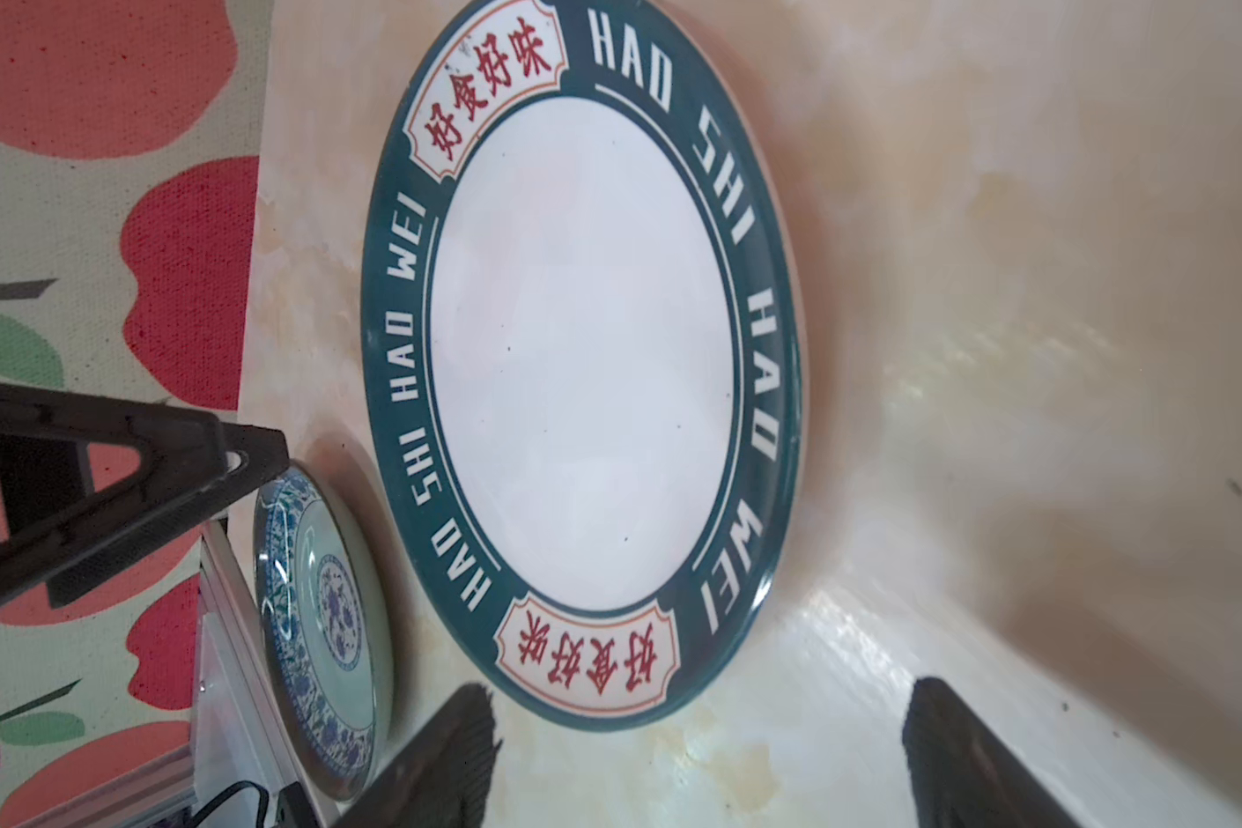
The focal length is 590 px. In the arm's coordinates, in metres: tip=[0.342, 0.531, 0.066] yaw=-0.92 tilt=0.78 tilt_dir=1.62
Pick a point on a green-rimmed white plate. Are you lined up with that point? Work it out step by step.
Green-rimmed white plate: at (580, 324)
Going straight down, the gripper lands at: (821, 613)
Offset right in the picture ~ -0.070 m
Offset up in the picture ~ 0.061 m
Picture right, in the arm's axes = (cos(yaw), sin(yaw)) = (cos(-0.92), sin(-0.92)) = (0.606, -0.796)
Picture up, in the arm's axes = (-sin(yaw), cos(yaw)) = (0.796, 0.606)
Move = offset right * picture right + offset up * picture up = -0.070 * (0.606, -0.796) + 0.061 * (0.796, 0.606) = (0.006, 0.093) m
Target = tip + move = (0.342, 0.531) + (0.006, 0.093) = (0.348, 0.624) m
Length of the move = sqrt(0.006**2 + 0.093**2) = 0.093 m
Lined up (within 0.02 m)? 0.093 >= 0.02, so no
